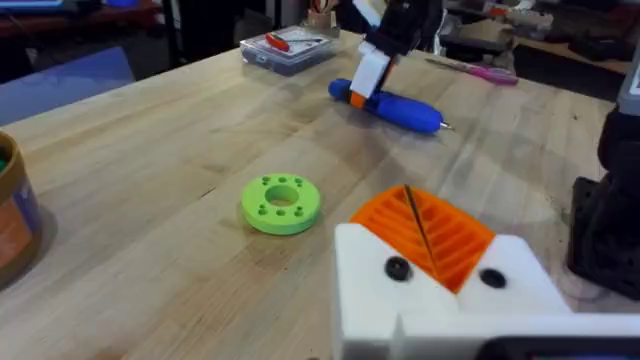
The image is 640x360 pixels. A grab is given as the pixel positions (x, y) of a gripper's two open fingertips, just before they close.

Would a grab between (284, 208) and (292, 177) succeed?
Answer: Yes

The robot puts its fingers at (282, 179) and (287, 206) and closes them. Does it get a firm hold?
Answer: Yes

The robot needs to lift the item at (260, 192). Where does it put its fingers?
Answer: [[235, 204], [279, 203]]

